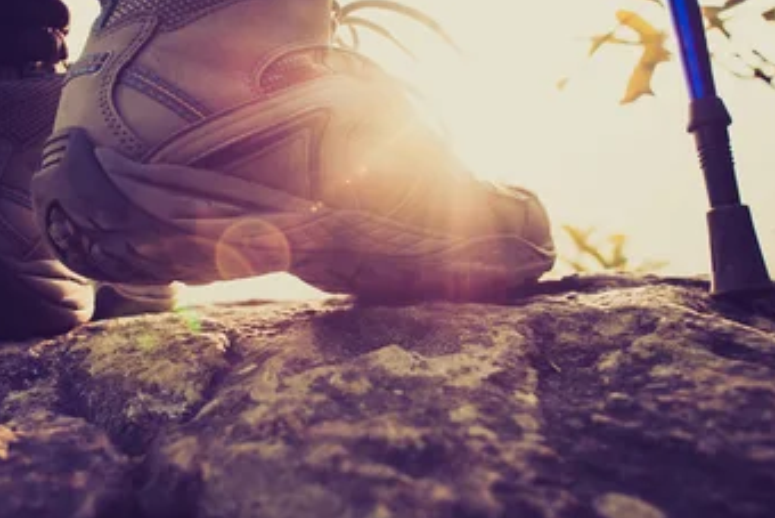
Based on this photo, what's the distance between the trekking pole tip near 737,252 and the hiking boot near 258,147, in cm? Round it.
I'd say 26 cm.
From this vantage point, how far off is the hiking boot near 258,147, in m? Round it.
About 0.40 m from the camera.
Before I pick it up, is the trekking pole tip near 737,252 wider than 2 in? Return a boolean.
False
